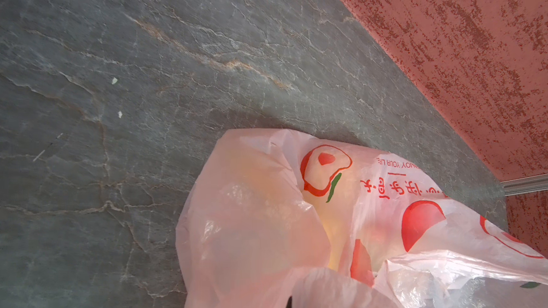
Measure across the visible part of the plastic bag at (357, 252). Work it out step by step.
Actual size ~ 31.9 cm
Edge pixels: (177, 251), (539, 254)
Apparent size = sqrt((539 - 177)**2 + (254 - 251)**2) = 362 px
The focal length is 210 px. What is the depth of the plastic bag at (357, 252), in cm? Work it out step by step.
Distance = focal length * actual size / apparent size = 210 * 31.9 / 362 = 18.5 cm
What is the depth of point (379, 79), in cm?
41.5
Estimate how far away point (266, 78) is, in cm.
27.2
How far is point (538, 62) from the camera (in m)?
0.41
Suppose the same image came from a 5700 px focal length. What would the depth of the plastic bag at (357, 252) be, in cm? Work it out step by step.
Distance = focal length * actual size / apparent size = 5700 * 31.9 / 362 = 502.3 cm
